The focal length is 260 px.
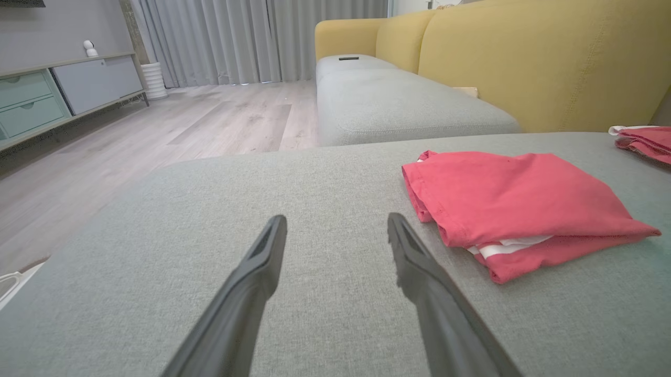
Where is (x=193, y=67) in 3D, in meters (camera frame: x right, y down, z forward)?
(-1.924, -1.790, 3.407)

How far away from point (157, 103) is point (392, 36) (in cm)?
241.7

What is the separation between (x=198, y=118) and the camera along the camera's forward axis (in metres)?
2.091

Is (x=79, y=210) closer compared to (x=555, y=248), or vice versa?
(x=555, y=248)

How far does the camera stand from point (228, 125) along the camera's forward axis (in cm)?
189.1

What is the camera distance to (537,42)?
0.696 m

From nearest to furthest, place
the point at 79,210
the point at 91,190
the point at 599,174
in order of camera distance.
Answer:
1. the point at 599,174
2. the point at 79,210
3. the point at 91,190

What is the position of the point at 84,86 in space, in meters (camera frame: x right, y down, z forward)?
(-1.839, -0.830, 1.784)

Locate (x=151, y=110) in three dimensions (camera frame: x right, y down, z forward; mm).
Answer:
(-1752, -855, 2393)

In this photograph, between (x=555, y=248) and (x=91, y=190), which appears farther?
(x=91, y=190)

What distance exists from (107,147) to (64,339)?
1942mm

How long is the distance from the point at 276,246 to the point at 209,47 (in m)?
4.127

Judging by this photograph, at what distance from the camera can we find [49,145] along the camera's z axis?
1674 mm

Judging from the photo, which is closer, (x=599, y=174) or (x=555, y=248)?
(x=555, y=248)

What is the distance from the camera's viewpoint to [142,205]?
34.6cm

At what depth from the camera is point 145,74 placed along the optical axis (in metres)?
2.632

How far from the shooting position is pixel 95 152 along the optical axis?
5.067 ft

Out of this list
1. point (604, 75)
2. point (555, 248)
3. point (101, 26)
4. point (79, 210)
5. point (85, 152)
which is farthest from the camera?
point (101, 26)

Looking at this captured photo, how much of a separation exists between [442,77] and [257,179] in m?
1.260

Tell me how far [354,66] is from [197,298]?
1.714 metres

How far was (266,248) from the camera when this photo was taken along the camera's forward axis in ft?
0.280

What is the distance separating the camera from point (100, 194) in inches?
43.45

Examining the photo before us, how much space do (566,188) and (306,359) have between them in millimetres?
302
